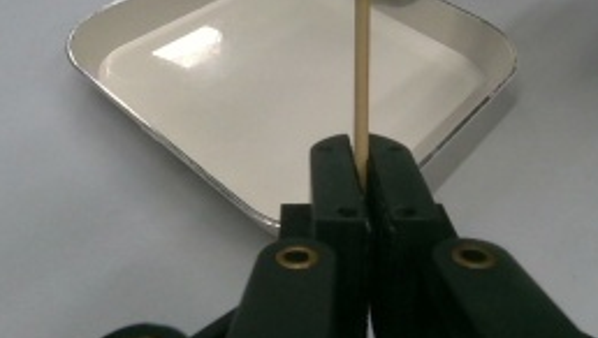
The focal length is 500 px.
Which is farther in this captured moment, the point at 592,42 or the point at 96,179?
the point at 592,42

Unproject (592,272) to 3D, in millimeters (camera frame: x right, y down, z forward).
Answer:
(98, 35, 168)

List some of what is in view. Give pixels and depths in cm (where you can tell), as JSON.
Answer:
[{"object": "shallow white tray", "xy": [253, 89], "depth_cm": 21.4}, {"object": "thin wooden skewer", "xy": [362, 68]}]

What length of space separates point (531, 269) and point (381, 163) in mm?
103

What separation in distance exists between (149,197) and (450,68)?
0.145m

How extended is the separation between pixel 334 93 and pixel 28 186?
123 mm

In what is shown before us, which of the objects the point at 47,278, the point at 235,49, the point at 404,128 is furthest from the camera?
the point at 235,49

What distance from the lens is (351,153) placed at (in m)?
0.098

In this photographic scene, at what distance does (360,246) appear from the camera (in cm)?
7.8

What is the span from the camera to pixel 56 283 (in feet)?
0.504

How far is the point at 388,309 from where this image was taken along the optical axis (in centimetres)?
7.8

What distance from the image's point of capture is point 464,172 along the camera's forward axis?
194 millimetres

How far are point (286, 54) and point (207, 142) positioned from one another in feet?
0.210

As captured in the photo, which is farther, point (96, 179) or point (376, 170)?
point (96, 179)

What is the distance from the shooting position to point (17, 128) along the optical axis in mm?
193

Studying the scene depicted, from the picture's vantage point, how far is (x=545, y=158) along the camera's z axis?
20.1cm

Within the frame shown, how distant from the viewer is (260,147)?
193 millimetres

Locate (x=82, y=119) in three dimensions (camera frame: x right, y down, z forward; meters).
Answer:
(-0.085, -0.020, 0.199)
